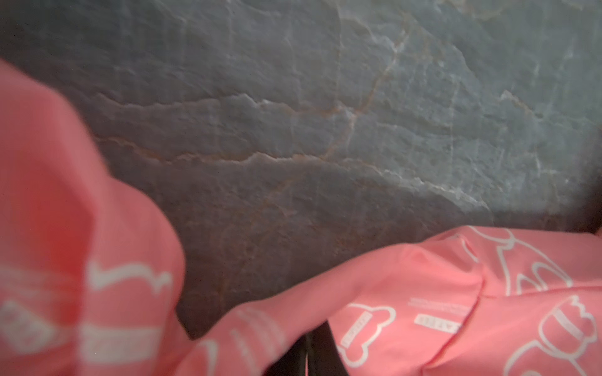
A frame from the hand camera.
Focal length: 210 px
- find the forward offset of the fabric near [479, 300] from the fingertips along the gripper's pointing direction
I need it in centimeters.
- Roughly 0.6 centimeters.
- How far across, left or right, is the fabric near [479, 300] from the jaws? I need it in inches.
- Looks like 3.4 inches to the right.
